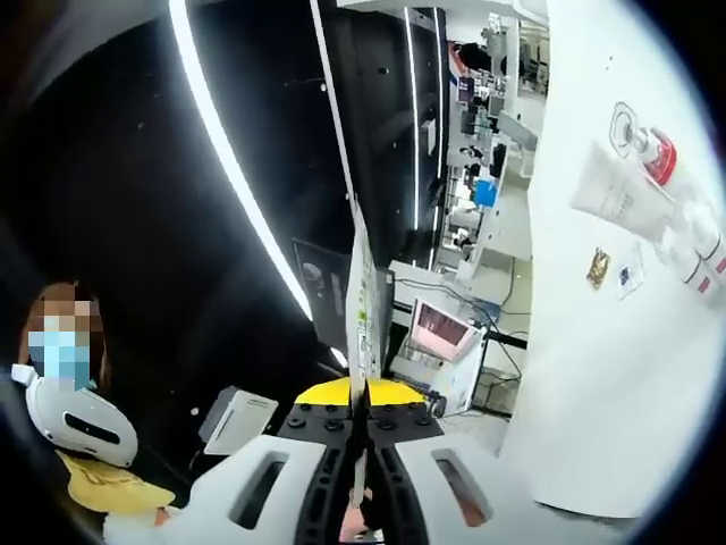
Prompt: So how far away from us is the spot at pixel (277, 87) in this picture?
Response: 6.1 feet from the camera.

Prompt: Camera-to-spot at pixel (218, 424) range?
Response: Maybe 6.2 feet.

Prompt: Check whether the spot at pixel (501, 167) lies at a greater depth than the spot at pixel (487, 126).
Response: no

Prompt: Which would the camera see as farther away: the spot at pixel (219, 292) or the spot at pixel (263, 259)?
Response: I'd go with the spot at pixel (263, 259).

